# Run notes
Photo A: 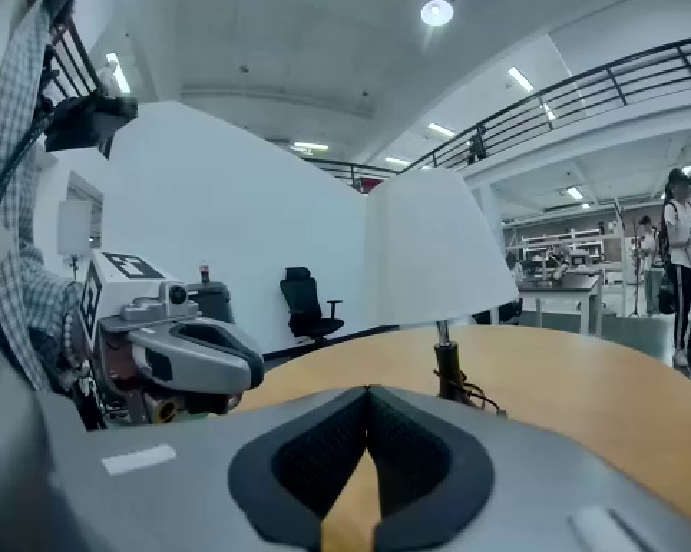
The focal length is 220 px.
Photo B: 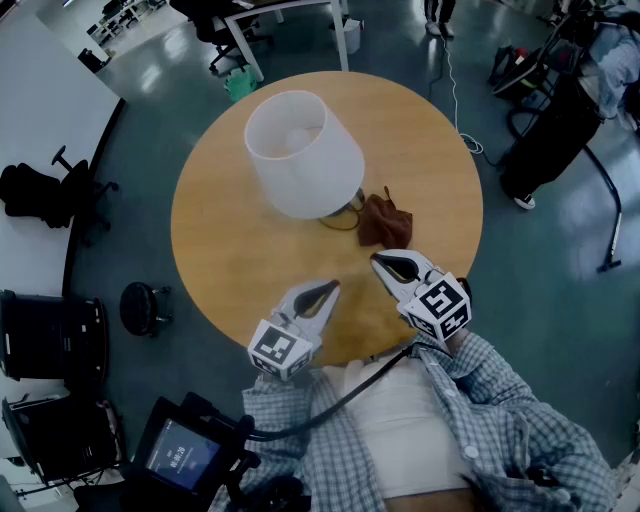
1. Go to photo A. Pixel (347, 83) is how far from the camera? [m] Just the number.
4.06
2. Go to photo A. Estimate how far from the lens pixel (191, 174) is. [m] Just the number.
2.05
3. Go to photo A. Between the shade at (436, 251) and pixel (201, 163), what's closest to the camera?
shade at (436, 251)
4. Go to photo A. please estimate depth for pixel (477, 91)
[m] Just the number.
3.45
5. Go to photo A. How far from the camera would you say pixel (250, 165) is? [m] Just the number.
2.38
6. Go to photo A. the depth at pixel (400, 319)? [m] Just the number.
0.19
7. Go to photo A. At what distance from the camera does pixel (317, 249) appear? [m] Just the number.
2.73
